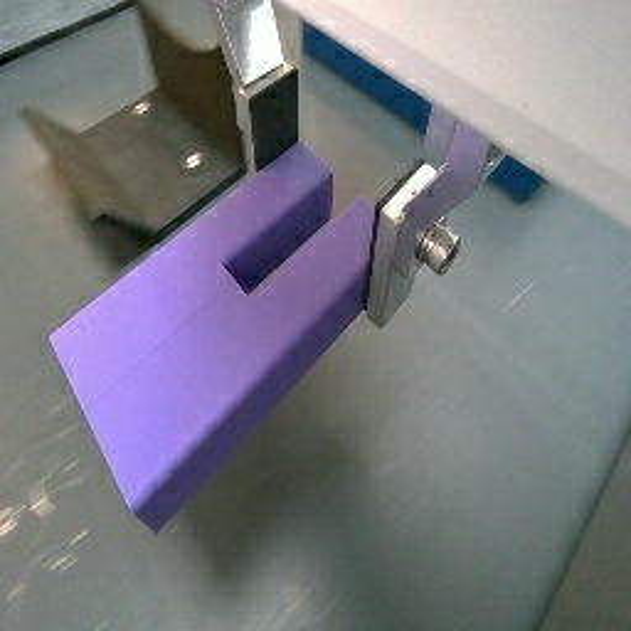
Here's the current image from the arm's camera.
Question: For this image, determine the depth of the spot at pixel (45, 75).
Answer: around 14.2 inches

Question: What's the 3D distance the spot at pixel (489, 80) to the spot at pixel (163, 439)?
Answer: around 3.8 inches

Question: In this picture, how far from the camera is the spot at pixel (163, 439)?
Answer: around 4.0 inches

